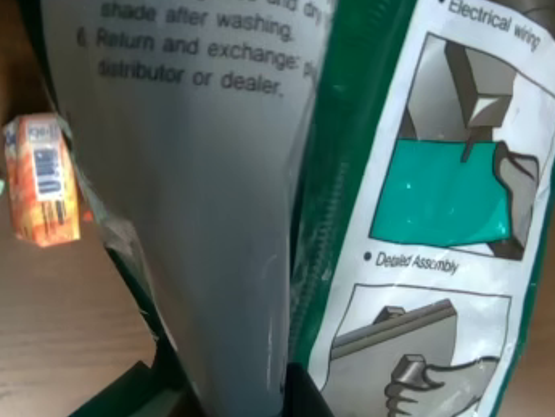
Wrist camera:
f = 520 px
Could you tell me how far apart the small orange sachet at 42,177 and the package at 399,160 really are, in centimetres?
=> 24.9 cm
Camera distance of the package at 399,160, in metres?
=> 0.094 m
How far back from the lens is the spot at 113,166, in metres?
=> 0.065 m
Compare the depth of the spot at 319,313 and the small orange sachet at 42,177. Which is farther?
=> the small orange sachet at 42,177
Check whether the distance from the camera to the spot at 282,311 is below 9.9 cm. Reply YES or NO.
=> YES
